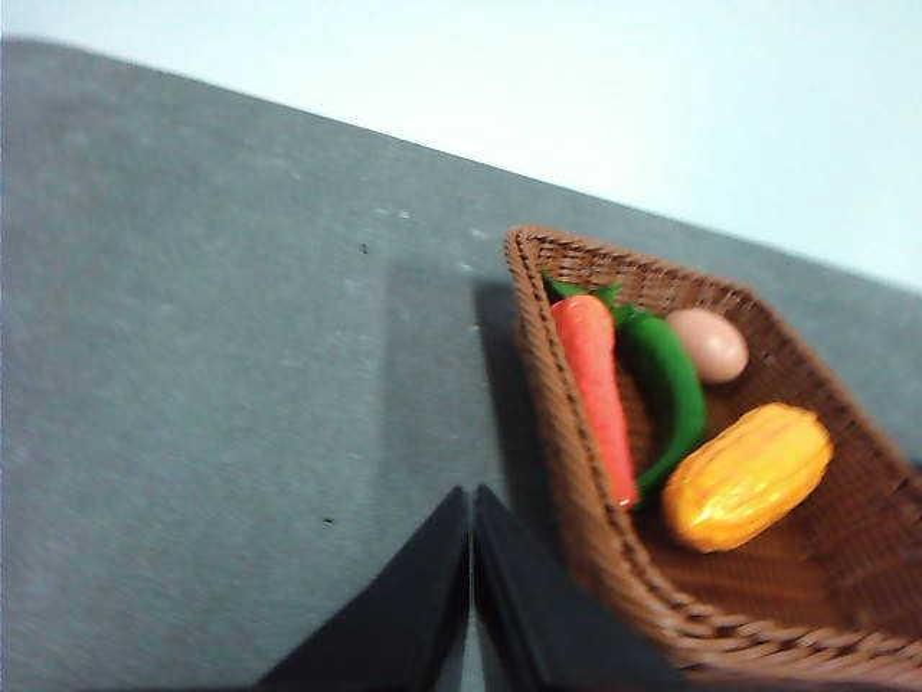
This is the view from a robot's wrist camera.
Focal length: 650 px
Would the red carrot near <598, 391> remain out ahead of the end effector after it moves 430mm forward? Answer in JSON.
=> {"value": false}
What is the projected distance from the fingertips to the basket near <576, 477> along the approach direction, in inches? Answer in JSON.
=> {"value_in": 4.0}
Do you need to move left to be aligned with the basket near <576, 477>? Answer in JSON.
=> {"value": false}
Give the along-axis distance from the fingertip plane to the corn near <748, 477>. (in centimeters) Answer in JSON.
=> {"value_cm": 14.3}
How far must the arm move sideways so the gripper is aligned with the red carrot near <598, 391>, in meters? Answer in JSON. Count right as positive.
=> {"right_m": 0.063}
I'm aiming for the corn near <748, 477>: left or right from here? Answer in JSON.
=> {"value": "right"}
